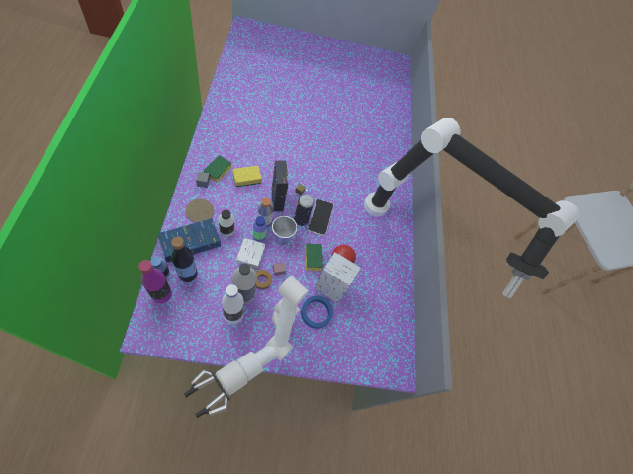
> Please determine whether the spot at (288, 311) is closer to the camera than the can seen at (304, 209). (yes/no)
Yes.
> Of the two, the spot at (152, 453) and the bottle seen at (226, 223), which one is farther back?
spot at (152, 453)
> Say the depth of the box seen at (279, 186). Measure in meters.
1.24
> How far is the box seen at (279, 186) away from the bottle seen at (226, 223), in meters?
0.21
> what's the real distance the spot at (288, 311) to the can seen at (304, 209)
Measure in meters.
0.41
> Measured from the camera, is the spot at (316, 90) farther than the spot at (555, 229)? (yes/no)
Yes.
